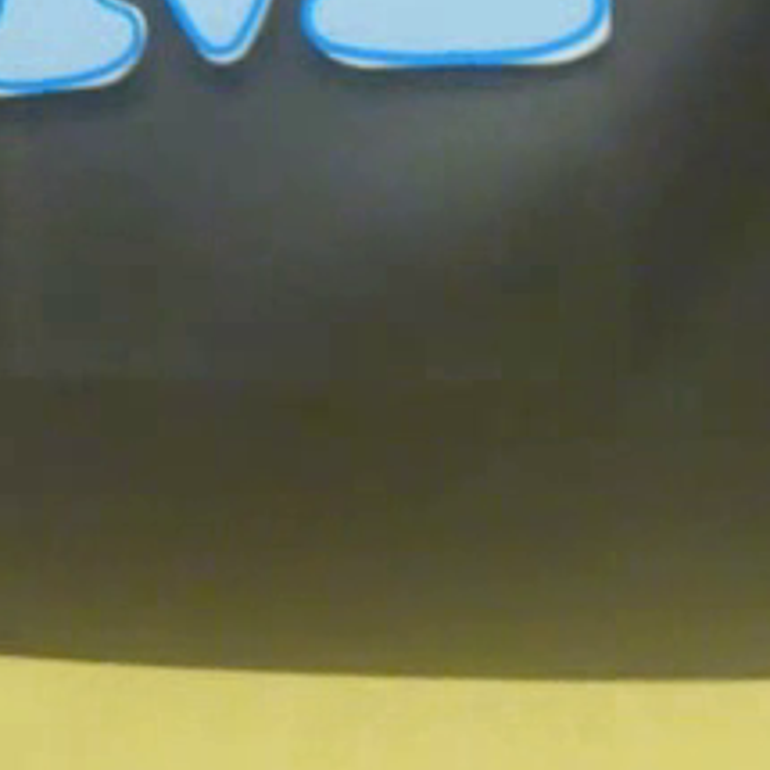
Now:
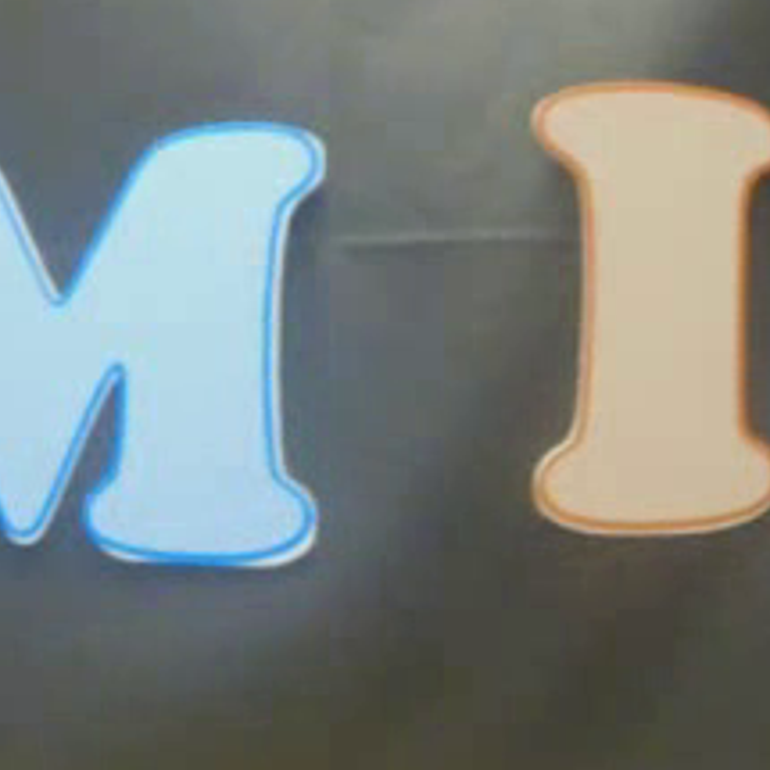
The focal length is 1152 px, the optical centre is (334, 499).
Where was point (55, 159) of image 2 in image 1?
out of view
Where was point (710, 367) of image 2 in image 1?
out of view
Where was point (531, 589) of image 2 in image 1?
out of view
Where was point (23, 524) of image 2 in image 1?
[222, 39]
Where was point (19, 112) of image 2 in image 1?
out of view
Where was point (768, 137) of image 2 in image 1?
out of view
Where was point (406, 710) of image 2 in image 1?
[719, 260]
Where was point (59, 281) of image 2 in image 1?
out of view
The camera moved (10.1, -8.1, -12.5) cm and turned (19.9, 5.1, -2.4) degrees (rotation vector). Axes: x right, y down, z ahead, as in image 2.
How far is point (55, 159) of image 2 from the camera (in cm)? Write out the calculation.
In image 1: out of view, so can't triangulate
Estimated depth ~ 75.0 cm
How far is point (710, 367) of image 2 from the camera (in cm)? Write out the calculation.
In image 1: out of view, so can't triangulate
Estimated depth ~ 65.7 cm
